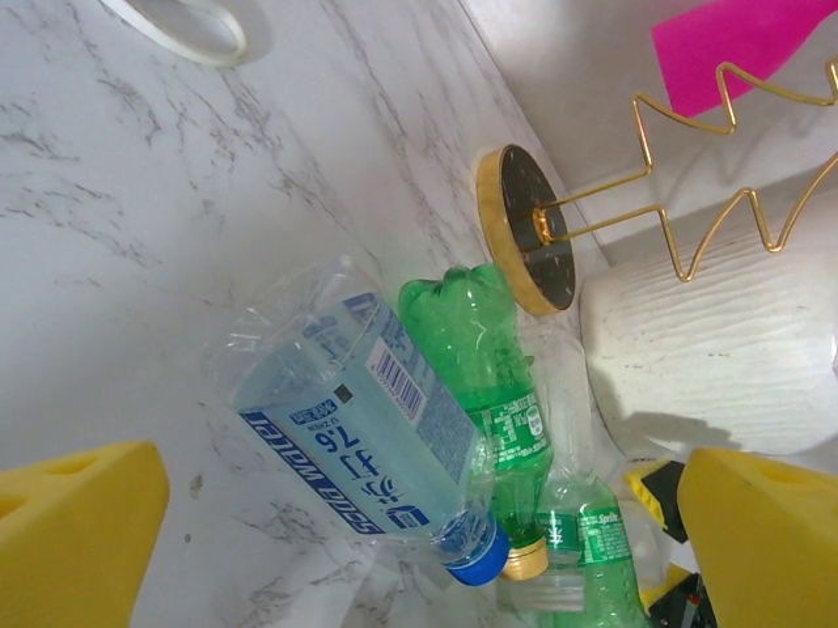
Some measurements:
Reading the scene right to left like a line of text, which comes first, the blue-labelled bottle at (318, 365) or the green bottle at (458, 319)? the green bottle
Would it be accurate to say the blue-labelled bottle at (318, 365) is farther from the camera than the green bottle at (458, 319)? no
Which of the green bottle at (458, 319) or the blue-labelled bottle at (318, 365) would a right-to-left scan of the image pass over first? the green bottle
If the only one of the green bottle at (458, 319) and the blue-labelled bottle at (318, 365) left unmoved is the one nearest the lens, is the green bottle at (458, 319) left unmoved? no
